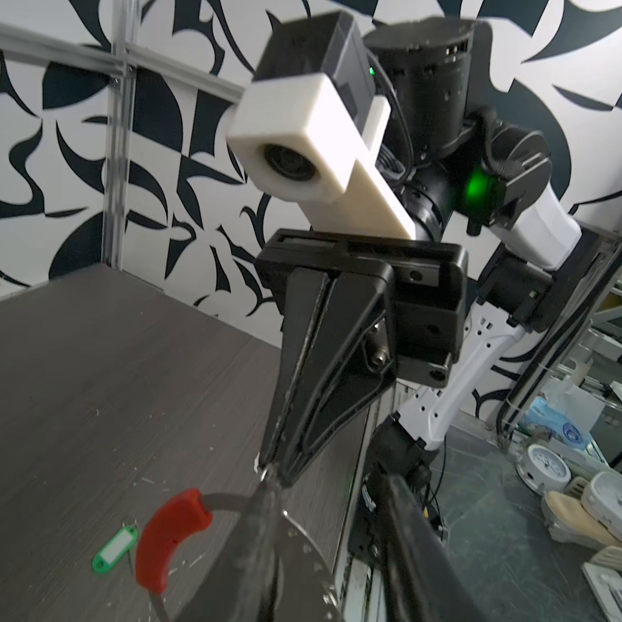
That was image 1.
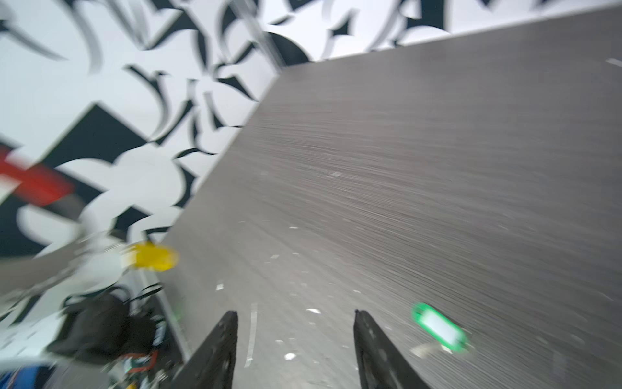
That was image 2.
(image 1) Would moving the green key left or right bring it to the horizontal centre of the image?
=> Right
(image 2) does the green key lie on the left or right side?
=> Right
